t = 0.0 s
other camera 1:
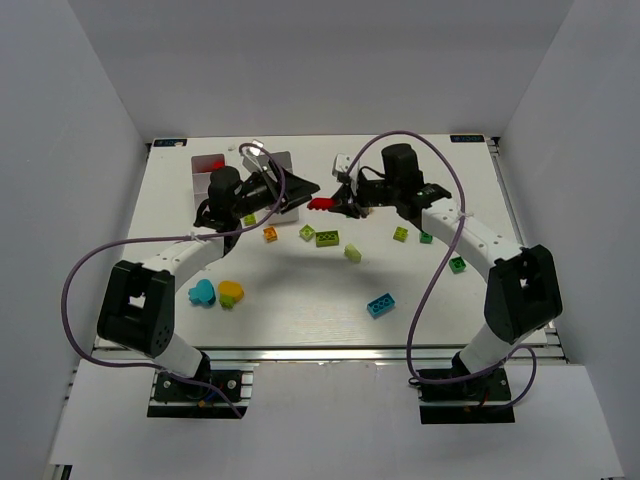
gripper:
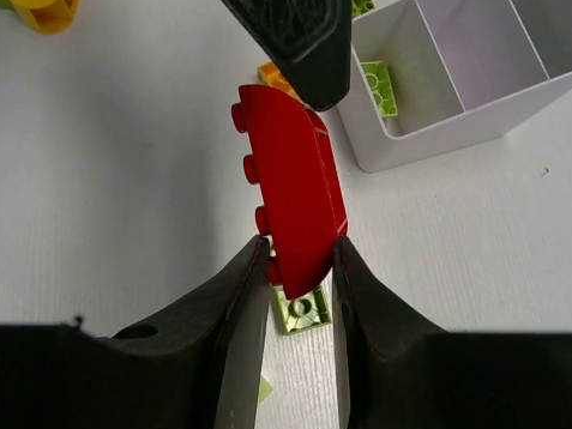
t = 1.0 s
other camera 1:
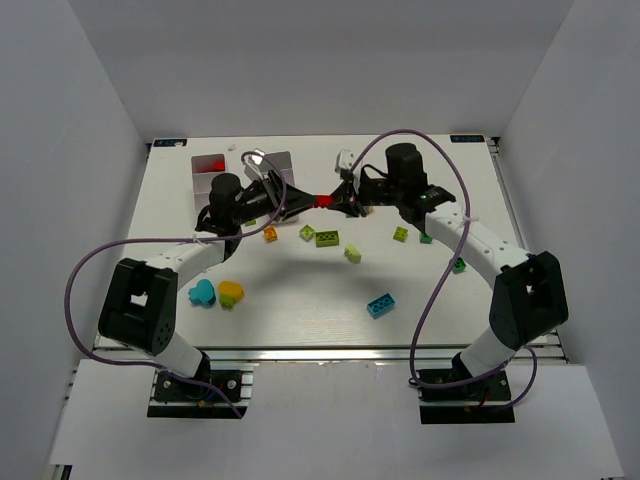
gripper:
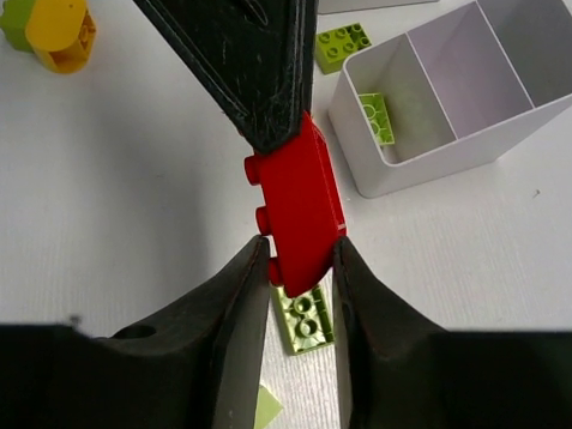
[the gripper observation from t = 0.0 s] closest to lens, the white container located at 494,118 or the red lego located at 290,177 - The red lego.
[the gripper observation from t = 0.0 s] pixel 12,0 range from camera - 13 inches.
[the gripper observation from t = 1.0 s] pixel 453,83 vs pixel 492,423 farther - Pixel 453,83.
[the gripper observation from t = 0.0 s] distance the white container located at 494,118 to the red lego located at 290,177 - 10 inches.
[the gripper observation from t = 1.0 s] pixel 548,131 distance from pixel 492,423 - 19 inches.
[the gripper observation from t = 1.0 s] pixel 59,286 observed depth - 14 inches.
